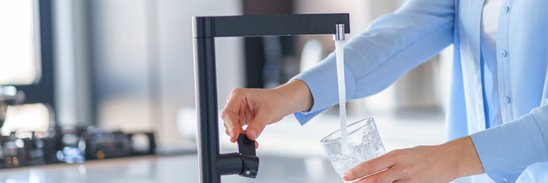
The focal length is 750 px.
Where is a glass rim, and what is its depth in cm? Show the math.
Pixel: (340, 136)
Edges: (320, 143), (374, 119)
Size in the image = √((374 - 320)² + (143 - 119)²) = 59 px
Physical size ≈ 8.2 cm
Depth = focal length · physical size / size in the image = 750 · 8.2 / 59 = 104.2 cm
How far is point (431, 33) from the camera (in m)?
1.433
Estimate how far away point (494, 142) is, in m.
1.071
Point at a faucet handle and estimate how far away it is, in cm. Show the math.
Pixel: (248, 157)
Edges: (243, 133), (251, 177)
Size in the image = √((251 - 243)² + (177 - 133)²) = 45 px
Physical size ≈ 5.9 cm
Depth = focal length · physical size / size in the image = 750 · 5.9 / 45 = 98.3 cm
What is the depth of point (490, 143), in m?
1.068
